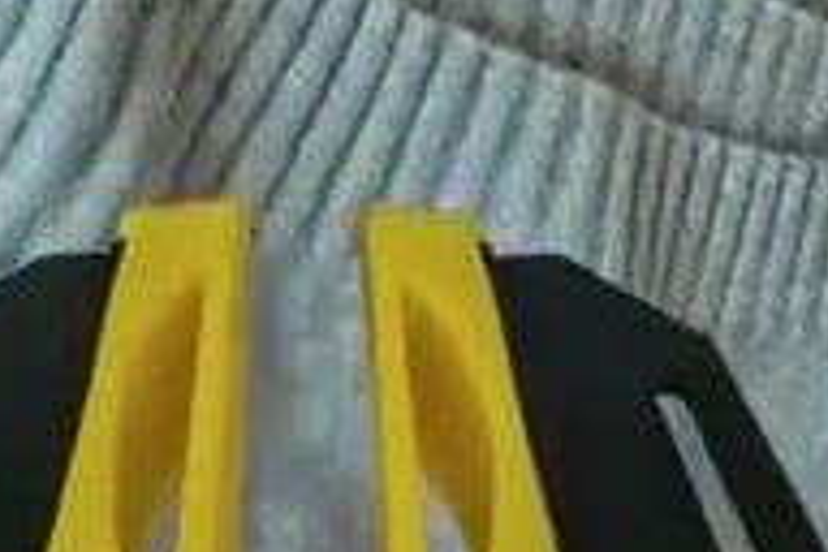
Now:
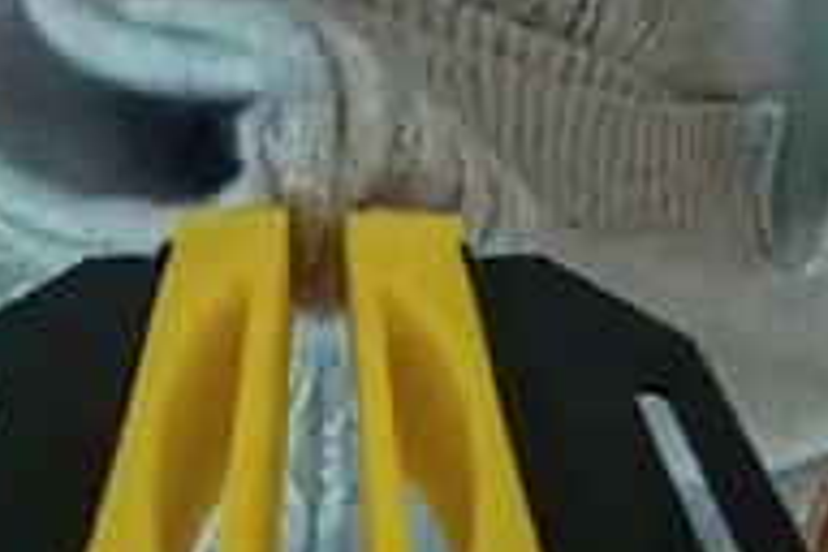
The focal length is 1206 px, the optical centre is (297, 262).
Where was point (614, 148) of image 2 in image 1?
out of view
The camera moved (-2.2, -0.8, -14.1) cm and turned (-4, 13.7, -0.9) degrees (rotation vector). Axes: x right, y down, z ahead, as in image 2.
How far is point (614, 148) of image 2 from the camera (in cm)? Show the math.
Same point in image 1: out of view, so can't triangulate
Depth by eye ≈ 67.5 cm
